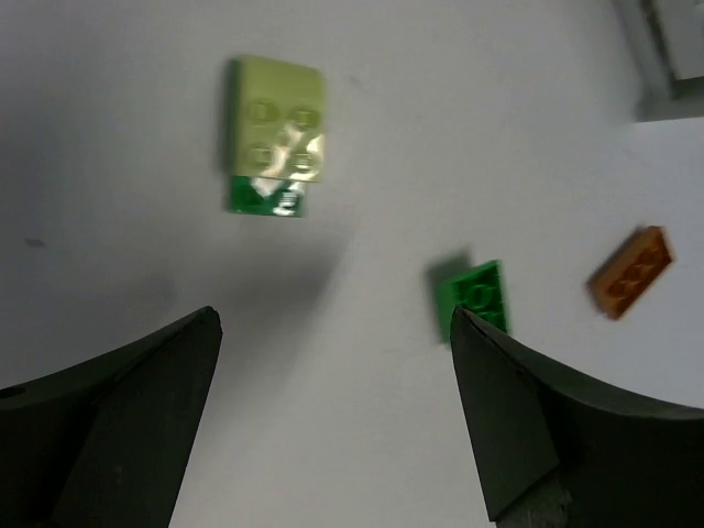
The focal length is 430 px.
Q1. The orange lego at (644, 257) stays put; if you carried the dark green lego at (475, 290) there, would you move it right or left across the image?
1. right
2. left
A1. 1

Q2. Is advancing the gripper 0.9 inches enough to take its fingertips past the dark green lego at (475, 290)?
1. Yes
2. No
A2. 2

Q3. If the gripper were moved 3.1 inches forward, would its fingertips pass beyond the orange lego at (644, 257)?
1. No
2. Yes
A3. 1

